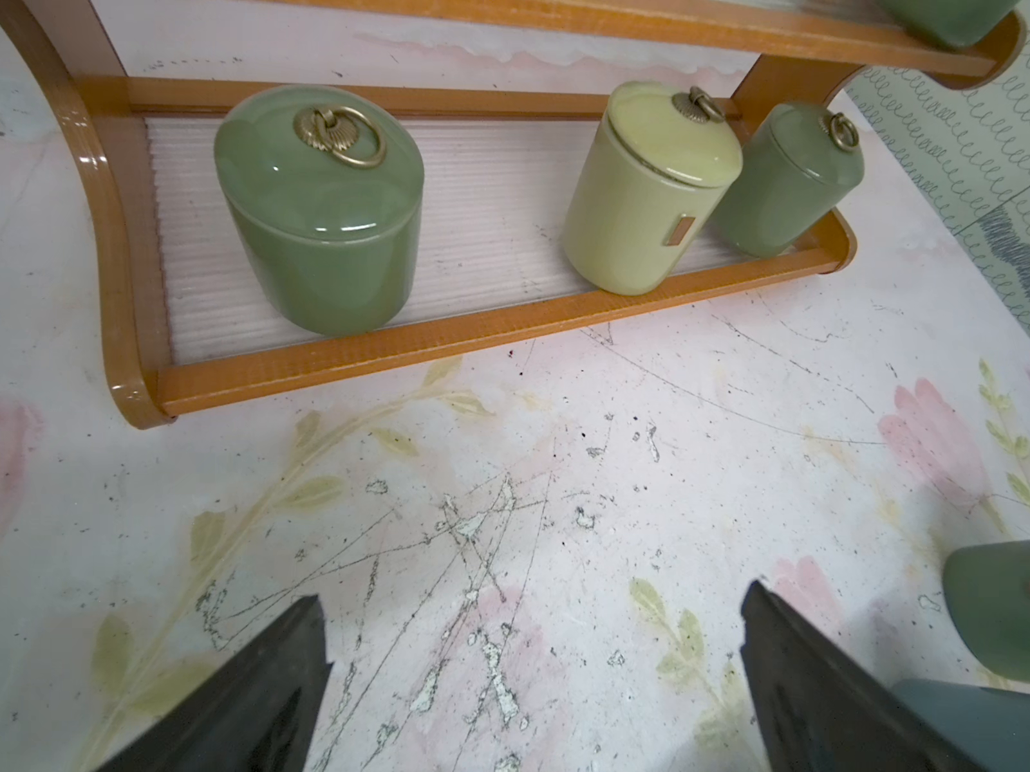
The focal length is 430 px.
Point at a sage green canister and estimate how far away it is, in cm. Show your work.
Location: (320, 170)
Opposite edges: (242, 240), (423, 169)
Size in the image = √((423 − 242)² + (240 − 169)²) = 194 px
Real size ≈ 7.3 cm
Distance from the camera = focal length × real size ÷ size in the image = 430 × 7.3 ÷ 194 = 16.2 cm
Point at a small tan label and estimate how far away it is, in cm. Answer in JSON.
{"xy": [685, 220], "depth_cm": 23.1}
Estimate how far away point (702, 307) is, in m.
0.336
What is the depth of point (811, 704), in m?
0.074
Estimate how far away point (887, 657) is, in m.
0.267
